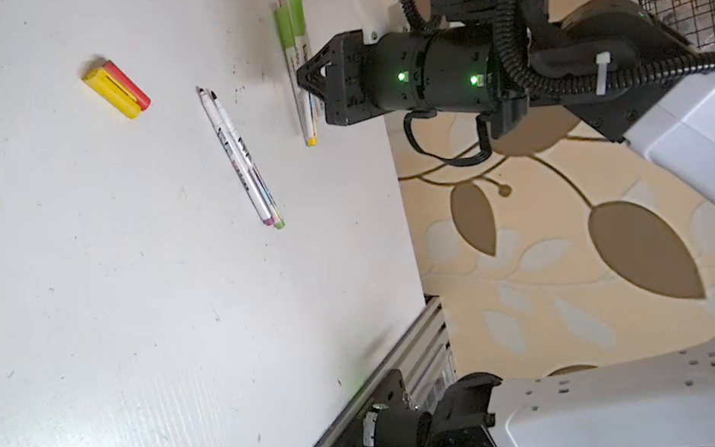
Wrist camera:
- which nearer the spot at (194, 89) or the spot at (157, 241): The spot at (157, 241).
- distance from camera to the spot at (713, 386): 0.386 m.
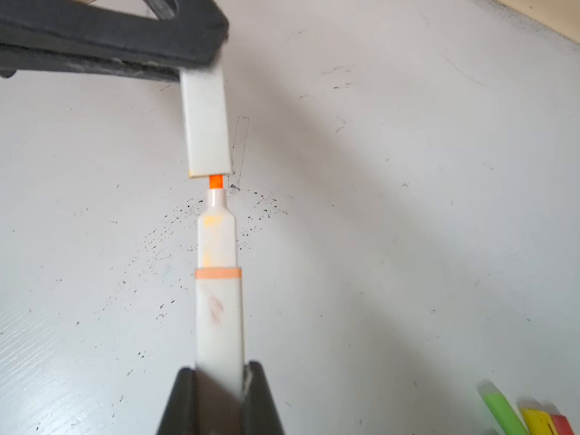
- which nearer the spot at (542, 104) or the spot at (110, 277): The spot at (110, 277).
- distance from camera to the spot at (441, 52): 0.455 m.
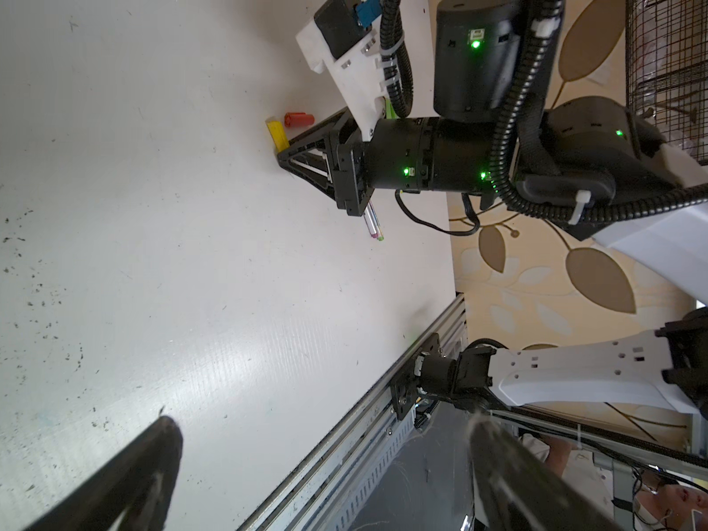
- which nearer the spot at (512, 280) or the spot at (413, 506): The spot at (413, 506).
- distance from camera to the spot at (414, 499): 0.549 m.
